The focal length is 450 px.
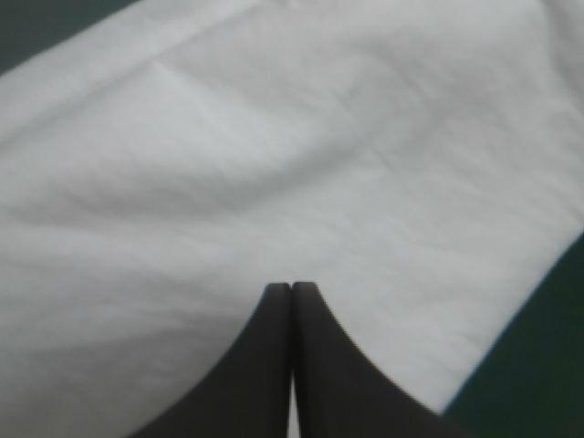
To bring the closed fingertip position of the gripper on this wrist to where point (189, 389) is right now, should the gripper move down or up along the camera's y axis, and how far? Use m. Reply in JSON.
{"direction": "down", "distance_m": 0.033}

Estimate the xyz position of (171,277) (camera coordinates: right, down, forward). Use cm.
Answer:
(-4.0, 2.8, 15.4)

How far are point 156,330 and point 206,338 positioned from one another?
17mm

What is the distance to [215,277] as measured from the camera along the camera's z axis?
160 millimetres

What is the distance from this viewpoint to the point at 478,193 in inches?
7.92

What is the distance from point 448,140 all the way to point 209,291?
11.9cm

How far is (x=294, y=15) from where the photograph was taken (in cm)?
16.7

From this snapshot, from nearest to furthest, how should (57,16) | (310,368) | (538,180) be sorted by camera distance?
1. (310,368)
2. (57,16)
3. (538,180)

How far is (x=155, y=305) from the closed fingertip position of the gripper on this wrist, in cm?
5.6

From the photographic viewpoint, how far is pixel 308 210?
17.4cm

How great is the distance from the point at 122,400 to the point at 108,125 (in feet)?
0.292

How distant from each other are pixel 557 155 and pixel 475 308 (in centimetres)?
8.7

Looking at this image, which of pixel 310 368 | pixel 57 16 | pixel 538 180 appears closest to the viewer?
pixel 310 368

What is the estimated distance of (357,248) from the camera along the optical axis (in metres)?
0.181

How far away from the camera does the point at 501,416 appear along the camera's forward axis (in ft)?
0.599

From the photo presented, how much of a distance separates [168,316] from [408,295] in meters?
0.095

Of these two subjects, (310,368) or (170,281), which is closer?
(310,368)

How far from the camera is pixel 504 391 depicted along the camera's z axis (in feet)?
0.615

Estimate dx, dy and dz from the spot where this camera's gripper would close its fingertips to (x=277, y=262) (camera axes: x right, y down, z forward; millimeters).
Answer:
(-6, -7, 48)

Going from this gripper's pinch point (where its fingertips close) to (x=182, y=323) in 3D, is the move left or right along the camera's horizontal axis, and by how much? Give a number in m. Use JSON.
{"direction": "left", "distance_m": 0.038}

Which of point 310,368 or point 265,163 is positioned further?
point 265,163

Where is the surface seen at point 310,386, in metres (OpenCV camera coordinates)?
(0.004, 0.030, 0.072)

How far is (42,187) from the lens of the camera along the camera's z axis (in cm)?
14.1

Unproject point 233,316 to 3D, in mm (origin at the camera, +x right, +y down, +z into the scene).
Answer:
(-20, 43, 161)

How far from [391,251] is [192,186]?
0.277ft

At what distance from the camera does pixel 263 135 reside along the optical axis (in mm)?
165
